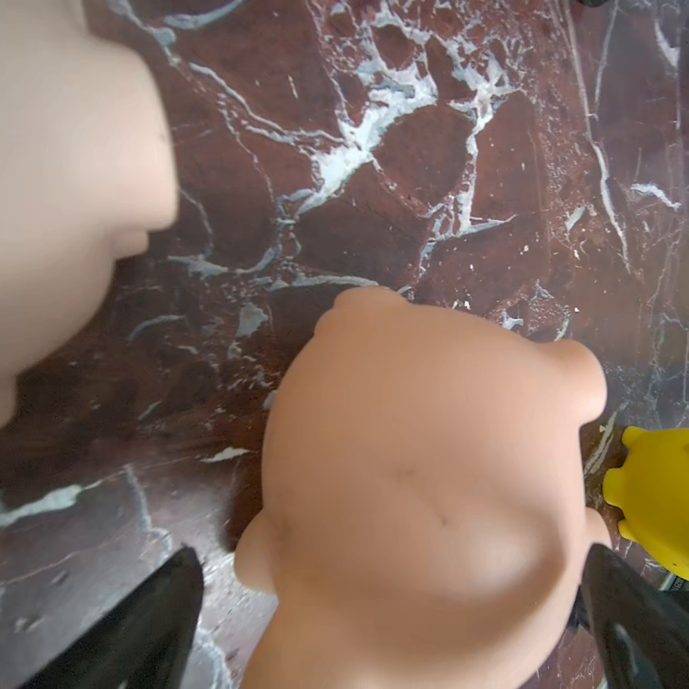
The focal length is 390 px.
How far forward of the tool tip is the yellow piggy bank at pixel <687, 506>, along the tool axis in mm? A rough figure will do. Tell me briefly. About 136 mm.
Should you shift left or right to be lined up with the yellow piggy bank at pixel <687, 506>? Answer in a sentence. The answer is right.
